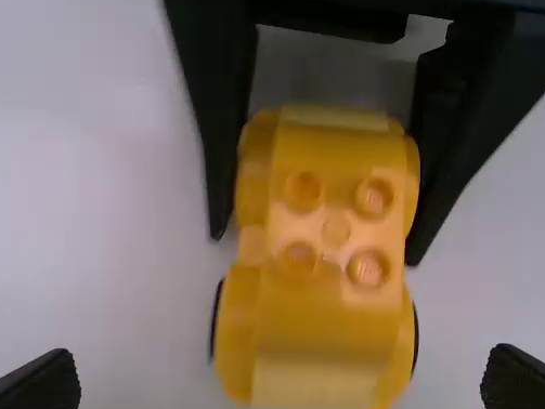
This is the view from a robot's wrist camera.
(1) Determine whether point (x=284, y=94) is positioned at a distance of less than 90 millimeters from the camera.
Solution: no
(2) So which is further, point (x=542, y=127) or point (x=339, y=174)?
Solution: point (x=542, y=127)
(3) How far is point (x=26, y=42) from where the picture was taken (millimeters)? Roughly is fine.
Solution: 171 millimeters
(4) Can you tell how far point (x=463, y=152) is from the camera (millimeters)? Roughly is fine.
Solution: 113 millimeters
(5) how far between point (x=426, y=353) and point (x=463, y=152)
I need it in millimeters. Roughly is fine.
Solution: 72 millimeters
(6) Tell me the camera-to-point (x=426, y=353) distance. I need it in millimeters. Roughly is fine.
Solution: 143 millimeters
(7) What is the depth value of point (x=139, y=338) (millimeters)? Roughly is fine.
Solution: 145 millimeters
